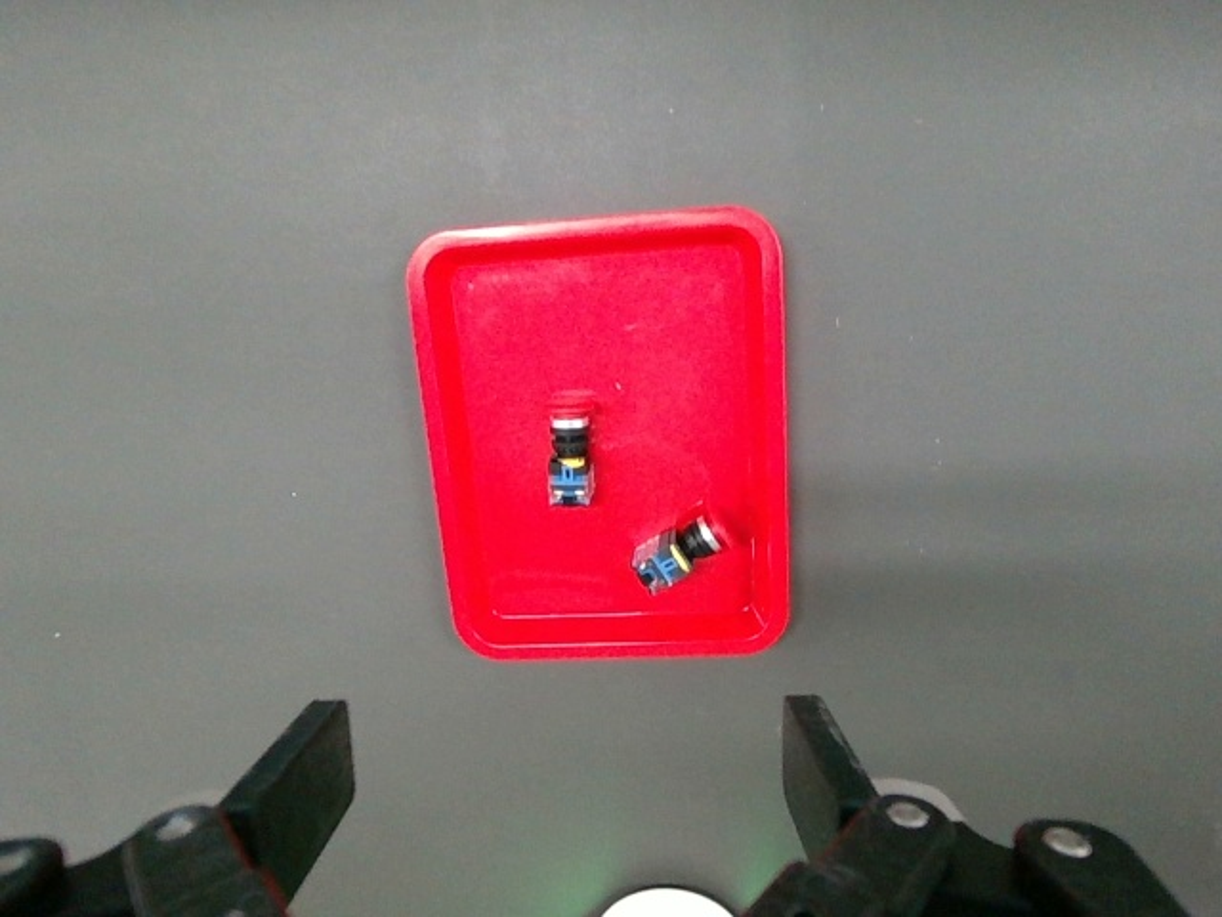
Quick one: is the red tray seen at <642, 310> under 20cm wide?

No

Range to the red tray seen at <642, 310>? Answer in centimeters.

Approx. 54.6cm

